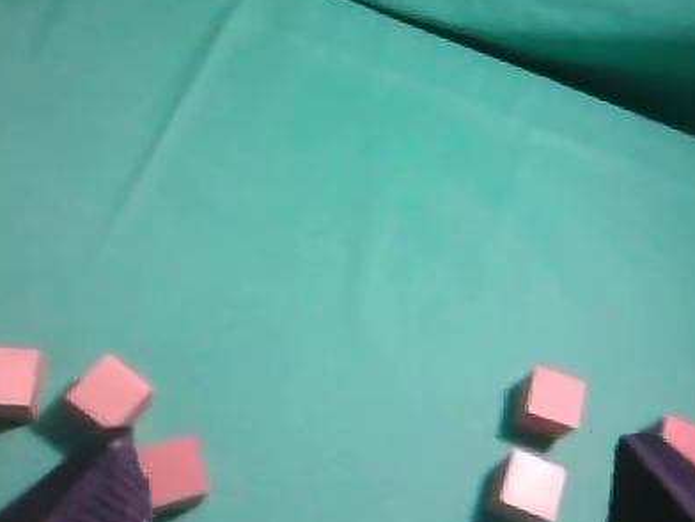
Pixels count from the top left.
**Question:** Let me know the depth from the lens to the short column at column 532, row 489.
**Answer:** 18.3 in

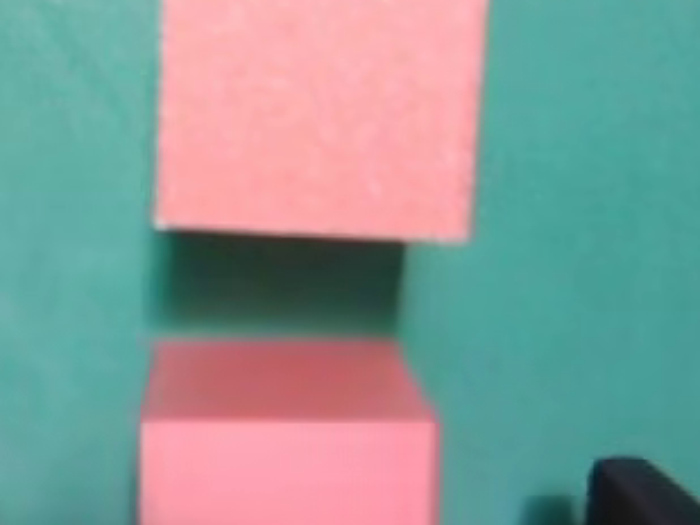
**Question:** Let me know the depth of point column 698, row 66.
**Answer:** 5.3 in

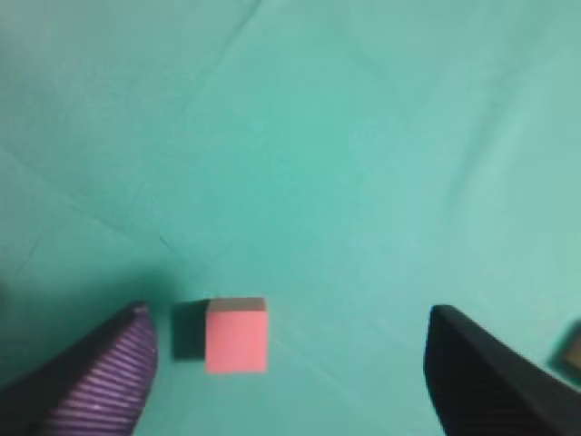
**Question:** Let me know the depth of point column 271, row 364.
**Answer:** 9.8 in

